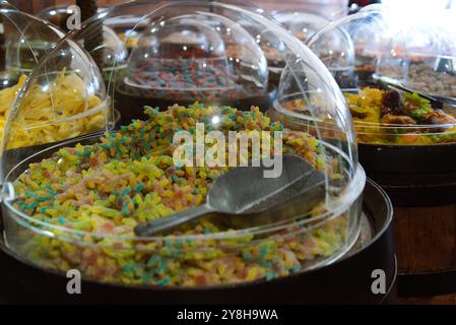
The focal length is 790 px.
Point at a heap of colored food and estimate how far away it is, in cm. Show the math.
Position in the image: (157, 192)
Opposite edges: (14, 201), (346, 222)
Size in pixels = √((346 − 14)² + (222 − 201)²) = 333 px
Actual size ≈ 41.4 cm
Depth = focal length × actual size ÷ size in pixels = 790 × 41.4 ÷ 333 = 98.2 cm
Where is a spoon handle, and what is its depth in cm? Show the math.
Position in the image: (171, 220)
Opposite edges: (135, 233), (212, 209)
Size in pixels = √((212 − 135)² + (233 − 209)²) = 81 px
Actual size ≈ 9.5 cm
Depth = focal length × actual size ÷ size in pixels = 790 × 9.5 ÷ 81 = 92.7 cm
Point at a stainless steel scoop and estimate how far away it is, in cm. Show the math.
Position in the image: (252, 198)
Opposite edges: (134, 231), (323, 180)
Size in pixels = √((323 − 134)² + (231 − 180)²) = 196 px
Actual size ≈ 25.0 cm
Depth = focal length × actual size ÷ size in pixels = 790 × 25.0 ÷ 196 = 100.8 cm
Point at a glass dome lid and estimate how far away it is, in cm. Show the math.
Position in the image: (196, 60)
Opposite edges: (129, 60), (265, 60)
Size in pixels = 265 − 129 = 136 px
Actual size ≈ 38.5 cm
Depth = focal length × actual size ÷ size in pixels = 790 × 38.5 ÷ 136 = 223.6 cm
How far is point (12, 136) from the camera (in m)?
1.178
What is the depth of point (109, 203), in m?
1.014
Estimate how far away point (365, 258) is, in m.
0.965
